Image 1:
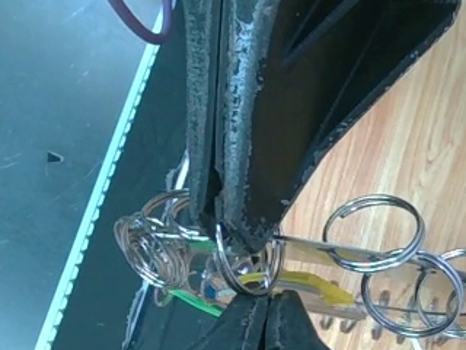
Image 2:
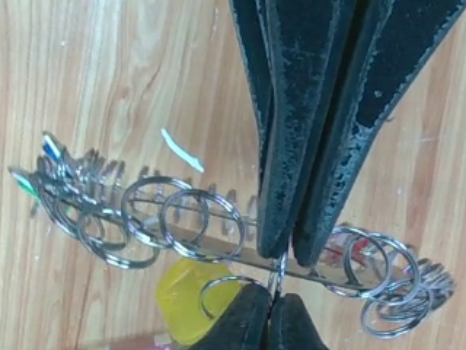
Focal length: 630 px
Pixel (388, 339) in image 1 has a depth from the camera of 34.7 cm.
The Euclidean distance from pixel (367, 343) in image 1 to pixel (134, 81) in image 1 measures 25.2 cm.
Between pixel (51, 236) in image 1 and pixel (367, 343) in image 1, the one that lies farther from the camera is pixel (51, 236) in image 1.
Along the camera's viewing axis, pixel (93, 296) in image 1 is 42.2 cm out.
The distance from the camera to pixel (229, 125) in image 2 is 37.4 cm.
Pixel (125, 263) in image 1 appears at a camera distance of 42.2 cm.
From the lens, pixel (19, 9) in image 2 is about 35.2 cm away.
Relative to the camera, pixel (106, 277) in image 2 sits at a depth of 36.7 cm.
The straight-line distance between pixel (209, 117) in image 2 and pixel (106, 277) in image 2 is 11.0 cm.
